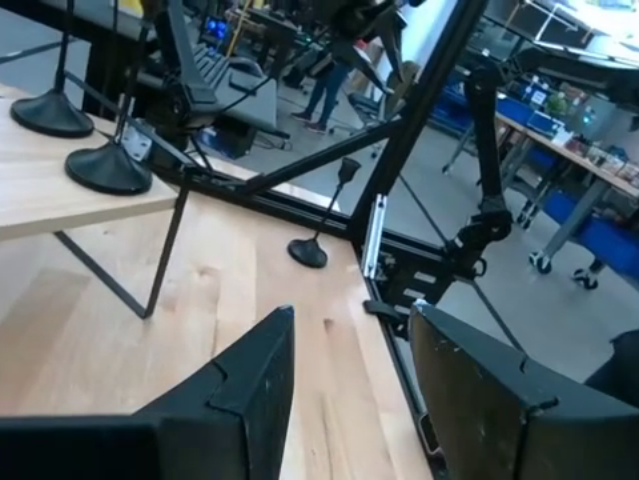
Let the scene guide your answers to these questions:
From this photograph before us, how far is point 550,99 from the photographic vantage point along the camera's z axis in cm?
494.6

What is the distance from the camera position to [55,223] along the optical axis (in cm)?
29.0

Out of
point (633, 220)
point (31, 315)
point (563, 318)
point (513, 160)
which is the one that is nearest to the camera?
point (31, 315)

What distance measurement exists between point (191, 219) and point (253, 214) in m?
0.127

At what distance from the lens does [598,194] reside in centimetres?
370.0

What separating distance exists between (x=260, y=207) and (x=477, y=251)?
44.1 cm

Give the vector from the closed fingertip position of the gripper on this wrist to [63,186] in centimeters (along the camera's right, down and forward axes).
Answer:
(-20.3, -6.1, 21.3)

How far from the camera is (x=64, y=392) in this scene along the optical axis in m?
0.340

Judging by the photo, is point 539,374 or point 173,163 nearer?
point 539,374

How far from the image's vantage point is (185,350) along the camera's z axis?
0.429m

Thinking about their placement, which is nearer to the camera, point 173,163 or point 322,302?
point 322,302

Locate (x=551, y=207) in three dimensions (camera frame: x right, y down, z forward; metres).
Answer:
(2.218, -0.311, 4.154)

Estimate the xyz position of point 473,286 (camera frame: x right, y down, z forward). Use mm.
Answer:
(1088, 326, 3075)

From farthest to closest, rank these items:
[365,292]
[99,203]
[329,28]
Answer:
[365,292]
[329,28]
[99,203]

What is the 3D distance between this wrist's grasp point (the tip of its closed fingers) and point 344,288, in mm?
557

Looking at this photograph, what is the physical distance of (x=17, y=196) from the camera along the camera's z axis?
289mm

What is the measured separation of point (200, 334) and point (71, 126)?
0.781 ft

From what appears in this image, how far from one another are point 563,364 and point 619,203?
204.2 cm

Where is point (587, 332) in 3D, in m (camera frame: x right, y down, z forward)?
(1.980, 0.684, 3.198)

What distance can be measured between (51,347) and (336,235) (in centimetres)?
52.6

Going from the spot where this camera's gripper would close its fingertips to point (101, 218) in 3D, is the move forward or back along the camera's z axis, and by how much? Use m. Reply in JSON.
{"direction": "forward", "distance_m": 0.212}

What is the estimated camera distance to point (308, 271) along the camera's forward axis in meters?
0.659

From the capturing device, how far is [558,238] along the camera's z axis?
3898mm

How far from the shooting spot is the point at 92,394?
0.349 m

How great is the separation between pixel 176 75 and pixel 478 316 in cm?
253.7

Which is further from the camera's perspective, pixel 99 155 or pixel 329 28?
pixel 329 28

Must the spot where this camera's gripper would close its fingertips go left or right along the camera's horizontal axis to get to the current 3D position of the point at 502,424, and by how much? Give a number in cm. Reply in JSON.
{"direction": "right", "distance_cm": 2.0}
